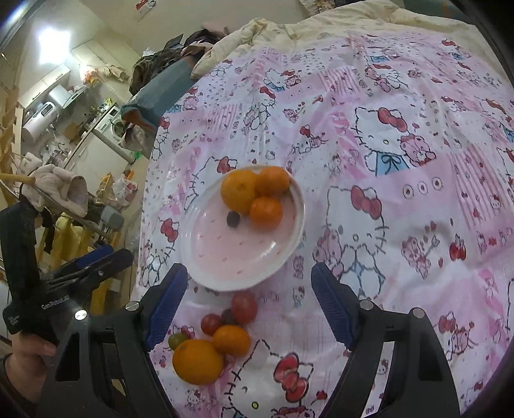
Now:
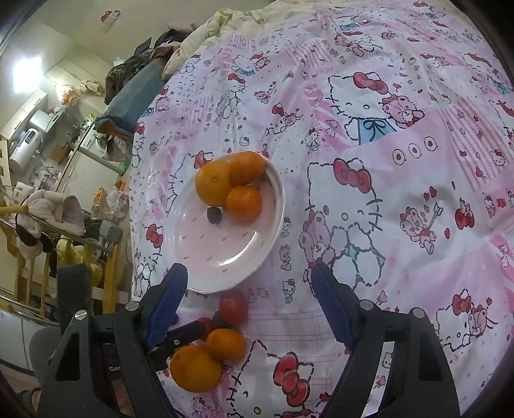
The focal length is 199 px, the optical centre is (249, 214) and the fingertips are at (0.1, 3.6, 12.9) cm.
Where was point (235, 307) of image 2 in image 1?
[246, 307]
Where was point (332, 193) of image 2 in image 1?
[347, 215]
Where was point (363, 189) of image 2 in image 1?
[374, 216]
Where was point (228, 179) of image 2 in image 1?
[254, 189]
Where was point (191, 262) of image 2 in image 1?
[205, 261]
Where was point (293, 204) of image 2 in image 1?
[311, 221]
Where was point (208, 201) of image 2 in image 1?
[232, 206]
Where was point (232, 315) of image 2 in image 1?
[240, 314]
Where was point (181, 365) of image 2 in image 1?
[184, 357]
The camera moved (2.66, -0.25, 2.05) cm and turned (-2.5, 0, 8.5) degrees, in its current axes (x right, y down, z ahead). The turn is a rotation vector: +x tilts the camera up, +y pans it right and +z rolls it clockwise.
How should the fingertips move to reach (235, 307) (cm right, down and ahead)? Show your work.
In image 1: (246, 307)
Lens distortion: too large to triangulate
Estimated depth ≈ 19.1 cm
Right of the camera ≈ -1.5 cm
Down from the camera ≈ 9.7 cm
From the fingertips = (right, down, depth) - fingertips = (-1.5, 9.7, 19.1) - (0.1, 3.6, 12.9) = (-1.6, 6.1, 6.2) cm
Between the fingers? no
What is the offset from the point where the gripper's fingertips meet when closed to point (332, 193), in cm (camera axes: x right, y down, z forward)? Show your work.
In image 1: (347, 215)
Lens distortion: too large to triangulate
Estimated depth ≈ 18.2 cm
Right of the camera ≈ 8.1 cm
Down from the camera ≈ -2.1 cm
From the fingertips = (right, down, depth) - fingertips = (8.1, -2.1, 18.2) - (0.1, 3.6, 12.9) = (8.0, -5.7, 5.3) cm
Between the fingers? no
